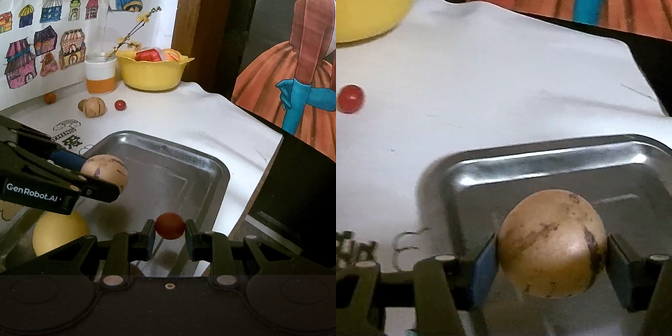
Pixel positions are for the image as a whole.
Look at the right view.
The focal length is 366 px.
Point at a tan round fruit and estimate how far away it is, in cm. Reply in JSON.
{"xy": [551, 244], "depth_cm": 13.6}
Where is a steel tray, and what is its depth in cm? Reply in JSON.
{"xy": [588, 157], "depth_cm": 28.3}
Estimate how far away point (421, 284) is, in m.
0.087
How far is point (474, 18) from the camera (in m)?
0.468
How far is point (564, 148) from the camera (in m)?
0.276
